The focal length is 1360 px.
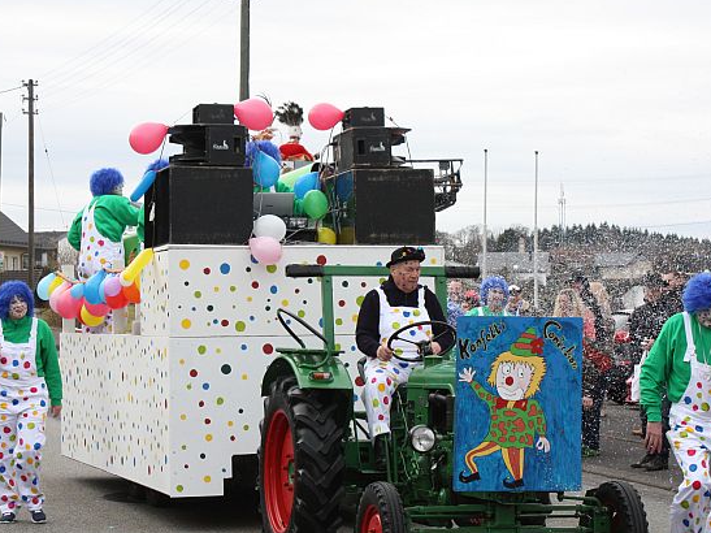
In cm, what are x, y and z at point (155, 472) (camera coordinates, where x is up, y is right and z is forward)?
(-160, -155, 1046)

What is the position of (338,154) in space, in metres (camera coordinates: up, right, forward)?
(0.96, -0.14, 11.55)

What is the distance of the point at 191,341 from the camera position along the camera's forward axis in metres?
10.2

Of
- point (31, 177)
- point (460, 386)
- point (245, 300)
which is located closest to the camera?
point (460, 386)

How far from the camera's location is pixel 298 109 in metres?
14.2

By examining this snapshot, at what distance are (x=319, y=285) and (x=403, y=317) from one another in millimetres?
1962

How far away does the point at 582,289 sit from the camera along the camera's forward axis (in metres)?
15.1

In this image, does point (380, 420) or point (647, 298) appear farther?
point (647, 298)

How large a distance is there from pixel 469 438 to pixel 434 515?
0.54 meters

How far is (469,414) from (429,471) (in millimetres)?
558

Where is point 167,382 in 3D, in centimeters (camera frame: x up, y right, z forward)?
(-88, -142, 1019)

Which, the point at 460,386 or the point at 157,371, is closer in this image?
the point at 460,386

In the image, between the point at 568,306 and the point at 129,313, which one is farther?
the point at 568,306

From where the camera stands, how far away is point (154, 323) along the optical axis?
10.6 meters

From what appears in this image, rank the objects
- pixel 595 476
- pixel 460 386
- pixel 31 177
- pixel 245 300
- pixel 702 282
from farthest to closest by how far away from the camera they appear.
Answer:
pixel 31 177 > pixel 595 476 > pixel 245 300 > pixel 702 282 > pixel 460 386

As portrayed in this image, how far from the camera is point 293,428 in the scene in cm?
848

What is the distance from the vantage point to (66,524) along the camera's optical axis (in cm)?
1068

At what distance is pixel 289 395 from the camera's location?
868 cm

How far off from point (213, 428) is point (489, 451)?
330cm

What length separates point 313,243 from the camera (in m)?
10.8

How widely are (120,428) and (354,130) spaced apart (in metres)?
3.20

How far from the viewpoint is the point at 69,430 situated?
1294 cm

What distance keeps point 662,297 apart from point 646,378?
18.7 ft
